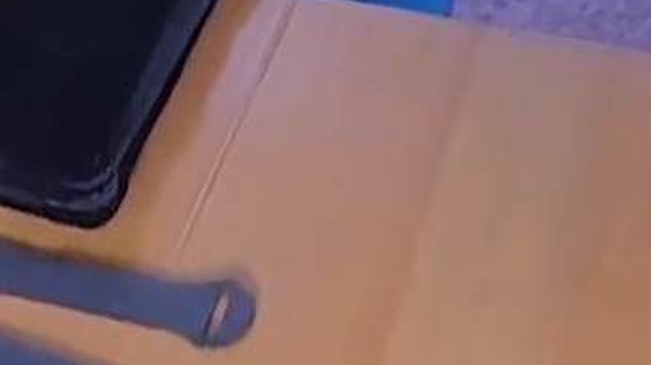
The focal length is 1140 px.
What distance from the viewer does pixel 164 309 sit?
41.6 cm

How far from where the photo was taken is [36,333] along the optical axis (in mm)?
419

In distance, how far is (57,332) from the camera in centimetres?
41.8

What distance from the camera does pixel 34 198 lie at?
0.446 meters

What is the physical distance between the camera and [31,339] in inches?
16.43

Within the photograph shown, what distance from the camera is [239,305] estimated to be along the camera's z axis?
0.418m

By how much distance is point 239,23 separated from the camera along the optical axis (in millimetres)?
535
